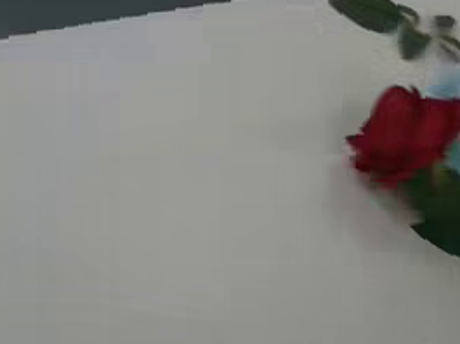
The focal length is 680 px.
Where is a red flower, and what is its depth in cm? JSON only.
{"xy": [400, 136], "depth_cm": 49.6}
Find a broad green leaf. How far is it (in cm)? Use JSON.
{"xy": [365, 9], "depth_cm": 69.4}
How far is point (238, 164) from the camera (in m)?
0.50
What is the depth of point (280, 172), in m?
0.51
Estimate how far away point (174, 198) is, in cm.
45.6
